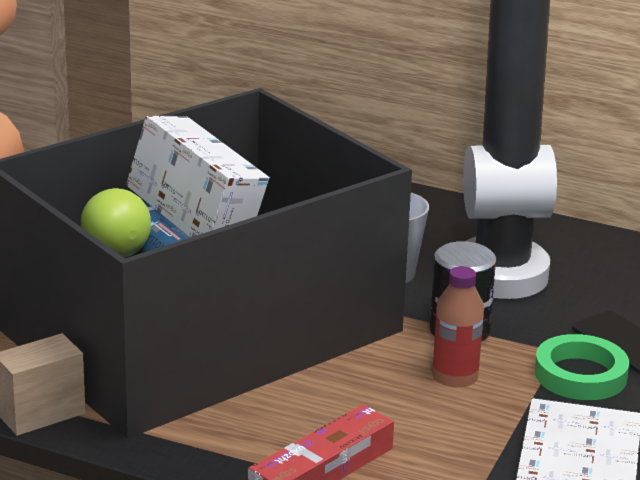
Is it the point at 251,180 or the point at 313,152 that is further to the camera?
the point at 313,152

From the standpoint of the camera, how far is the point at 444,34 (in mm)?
2396

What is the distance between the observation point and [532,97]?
2.131 m

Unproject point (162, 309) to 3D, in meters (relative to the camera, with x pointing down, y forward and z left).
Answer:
(0.075, 1.876, 0.170)

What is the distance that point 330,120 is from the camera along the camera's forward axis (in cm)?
253.0

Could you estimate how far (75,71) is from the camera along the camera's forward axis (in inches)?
176.87

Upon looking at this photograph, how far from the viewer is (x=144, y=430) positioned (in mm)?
1929

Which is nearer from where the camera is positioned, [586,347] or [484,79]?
[586,347]

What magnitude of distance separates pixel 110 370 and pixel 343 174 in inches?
16.24

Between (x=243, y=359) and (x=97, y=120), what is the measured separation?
2.322 meters

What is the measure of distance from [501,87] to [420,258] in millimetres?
293

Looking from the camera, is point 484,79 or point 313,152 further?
point 484,79

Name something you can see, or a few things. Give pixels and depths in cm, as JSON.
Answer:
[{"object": "box", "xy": [193, 176], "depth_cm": 200.2}, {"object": "block", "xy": [41, 384], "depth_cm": 190.9}]

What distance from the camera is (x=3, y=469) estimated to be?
293.2 cm

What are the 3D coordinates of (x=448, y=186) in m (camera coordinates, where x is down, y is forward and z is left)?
(-0.077, 2.494, -0.184)

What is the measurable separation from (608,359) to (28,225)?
2.296 ft

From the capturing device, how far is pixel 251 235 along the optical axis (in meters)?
1.917

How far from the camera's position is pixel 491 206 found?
2.168 meters
